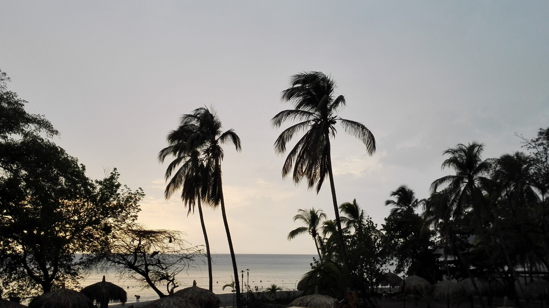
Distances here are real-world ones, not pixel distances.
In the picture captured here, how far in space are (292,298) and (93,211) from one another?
11.2 metres

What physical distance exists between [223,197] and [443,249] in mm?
19962

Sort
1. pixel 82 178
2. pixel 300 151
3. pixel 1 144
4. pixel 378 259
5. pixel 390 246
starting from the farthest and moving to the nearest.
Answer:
1. pixel 390 246
2. pixel 378 259
3. pixel 300 151
4. pixel 82 178
5. pixel 1 144

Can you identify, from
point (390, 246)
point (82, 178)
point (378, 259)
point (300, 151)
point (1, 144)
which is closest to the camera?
point (1, 144)

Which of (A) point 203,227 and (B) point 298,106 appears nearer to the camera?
(B) point 298,106

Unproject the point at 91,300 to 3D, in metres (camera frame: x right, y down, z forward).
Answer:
(-7.75, 6.20, 18.44)

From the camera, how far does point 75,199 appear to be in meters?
16.8

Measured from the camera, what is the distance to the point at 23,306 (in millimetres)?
12796

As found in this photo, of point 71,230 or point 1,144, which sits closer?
point 1,144

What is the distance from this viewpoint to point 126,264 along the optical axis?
1913cm

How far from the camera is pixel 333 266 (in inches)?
712

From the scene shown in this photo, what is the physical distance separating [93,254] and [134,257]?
196 cm

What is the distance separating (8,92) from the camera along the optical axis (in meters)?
14.3

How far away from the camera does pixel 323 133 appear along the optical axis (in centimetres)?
1905

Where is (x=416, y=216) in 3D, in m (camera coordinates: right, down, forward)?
(11.24, 4.97, 34.45)

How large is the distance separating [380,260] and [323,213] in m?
16.2

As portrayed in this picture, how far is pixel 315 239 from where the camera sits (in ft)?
130

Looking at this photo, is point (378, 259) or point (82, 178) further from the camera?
point (378, 259)

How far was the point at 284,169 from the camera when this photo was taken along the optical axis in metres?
20.1

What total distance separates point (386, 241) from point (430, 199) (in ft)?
31.9

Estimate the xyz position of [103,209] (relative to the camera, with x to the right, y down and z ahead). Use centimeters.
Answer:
(-710, 232, 1815)

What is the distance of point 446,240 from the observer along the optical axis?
31.5 meters

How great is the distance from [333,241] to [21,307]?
56.0 ft
